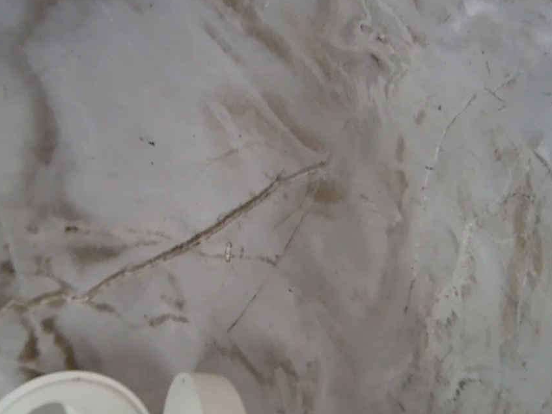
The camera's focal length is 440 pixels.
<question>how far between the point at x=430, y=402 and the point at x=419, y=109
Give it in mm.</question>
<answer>104 mm</answer>
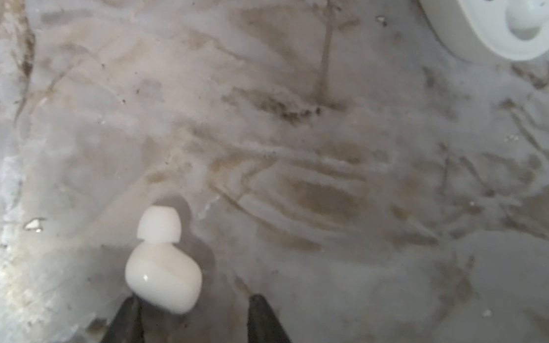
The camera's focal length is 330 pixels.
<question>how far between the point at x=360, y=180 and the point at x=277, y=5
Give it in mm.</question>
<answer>61 mm</answer>
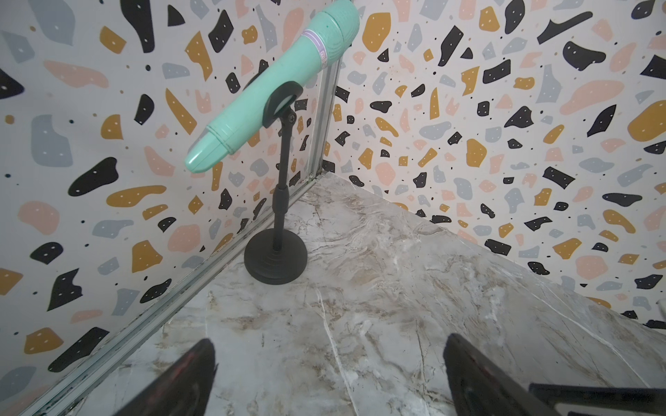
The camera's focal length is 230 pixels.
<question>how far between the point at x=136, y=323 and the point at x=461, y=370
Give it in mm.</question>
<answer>446 mm</answer>
